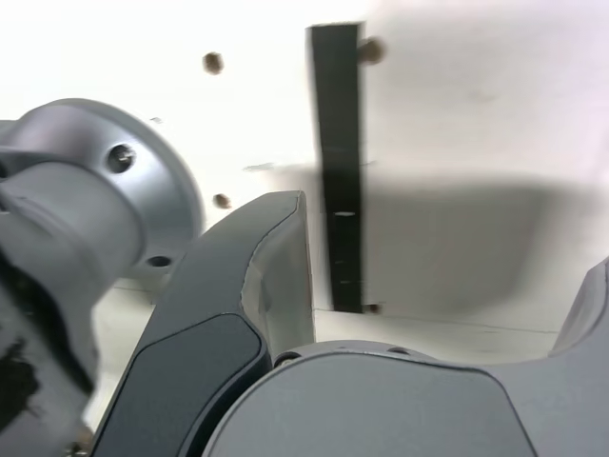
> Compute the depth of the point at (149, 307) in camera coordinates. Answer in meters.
0.252 meters
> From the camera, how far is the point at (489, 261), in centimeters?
17.7 centimeters
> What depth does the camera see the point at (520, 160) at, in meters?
0.147 meters
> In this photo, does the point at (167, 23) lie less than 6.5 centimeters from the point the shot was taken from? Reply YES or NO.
NO
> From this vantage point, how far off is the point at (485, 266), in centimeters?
17.8 centimeters
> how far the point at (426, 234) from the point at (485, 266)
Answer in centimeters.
3.4 centimeters
